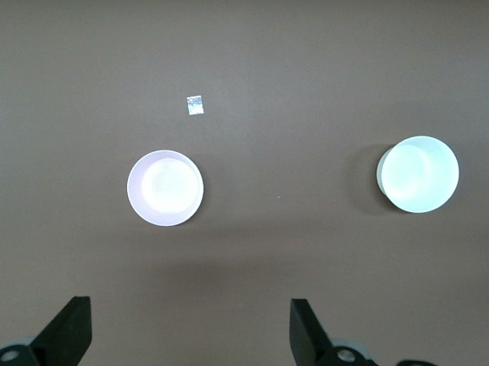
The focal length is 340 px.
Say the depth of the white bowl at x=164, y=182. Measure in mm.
568 mm
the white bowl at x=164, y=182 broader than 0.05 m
yes
